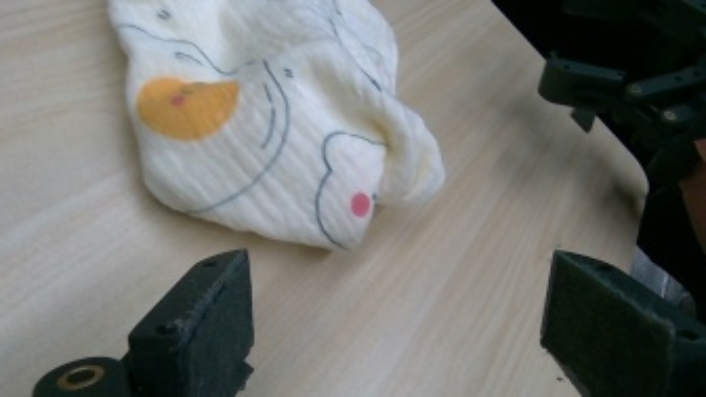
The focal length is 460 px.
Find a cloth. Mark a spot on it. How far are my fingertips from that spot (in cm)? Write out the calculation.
Where the fingertips would meet: pixel (398, 282), depth ≈ 11.4 cm
Cloth: pixel (286, 143), depth ≈ 15.2 cm
Forward = object depth − fingertip depth = 15.2 − 11.4 = 3.8 cm
Right of the fingertips ≈ -3.4 cm
Down from the fingertips ≈ -4.4 cm
Straight-line distance = √(forward² + right² + down²) = √(3.8² + (-3.4)² + (-4.4)²) = 6.7 cm
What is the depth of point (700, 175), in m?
0.314
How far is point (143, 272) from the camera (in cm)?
15.0
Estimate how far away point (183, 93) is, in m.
0.154
